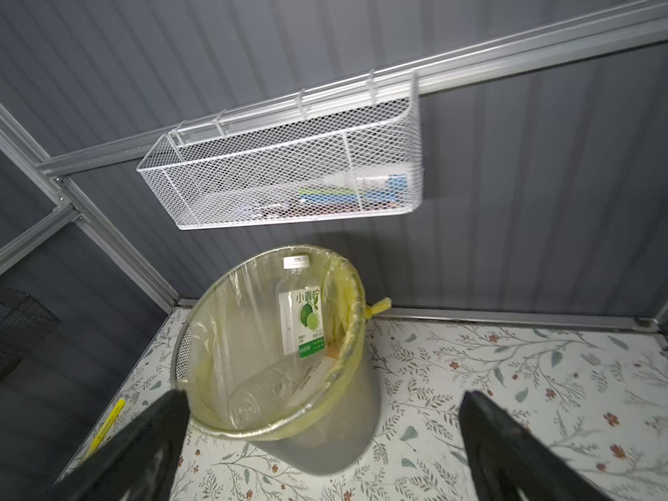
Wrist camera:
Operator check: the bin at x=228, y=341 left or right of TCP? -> left
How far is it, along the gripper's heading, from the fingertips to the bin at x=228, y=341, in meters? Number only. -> 0.266
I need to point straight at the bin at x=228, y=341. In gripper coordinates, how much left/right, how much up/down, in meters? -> left: 0.156, then down: 0.233
